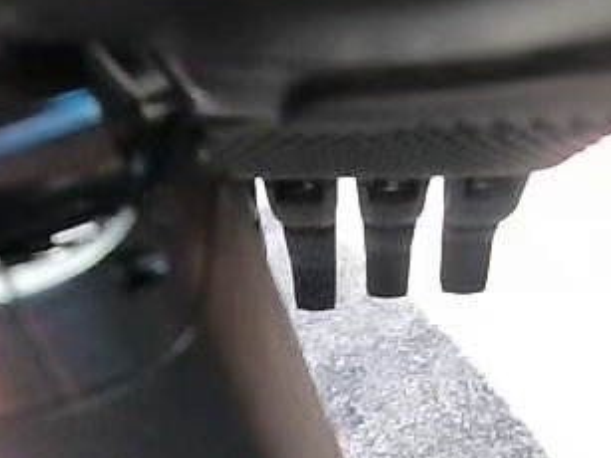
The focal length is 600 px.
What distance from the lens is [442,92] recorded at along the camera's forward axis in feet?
0.190

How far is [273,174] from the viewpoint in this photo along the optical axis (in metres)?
0.068

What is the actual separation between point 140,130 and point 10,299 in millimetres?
18

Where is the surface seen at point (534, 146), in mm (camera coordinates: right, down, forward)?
(25, -9, 67)

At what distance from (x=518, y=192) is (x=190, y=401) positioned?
0.287ft

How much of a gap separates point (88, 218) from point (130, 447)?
0.020 m

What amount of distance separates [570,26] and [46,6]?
0.139 ft

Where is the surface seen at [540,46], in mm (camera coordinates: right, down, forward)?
(20, -15, 55)

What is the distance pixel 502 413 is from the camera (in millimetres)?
373

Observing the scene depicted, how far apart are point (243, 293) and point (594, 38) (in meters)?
0.039

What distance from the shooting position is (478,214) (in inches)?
4.87

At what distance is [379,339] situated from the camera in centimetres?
48.6

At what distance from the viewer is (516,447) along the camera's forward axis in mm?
349

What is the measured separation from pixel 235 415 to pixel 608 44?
0.047 m

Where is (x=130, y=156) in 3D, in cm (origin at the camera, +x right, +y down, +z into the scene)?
(-1.5, -0.6, 5.4)

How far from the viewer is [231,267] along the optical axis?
0.059 meters

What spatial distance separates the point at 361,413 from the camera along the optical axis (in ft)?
1.432

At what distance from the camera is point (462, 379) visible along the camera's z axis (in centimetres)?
41.3
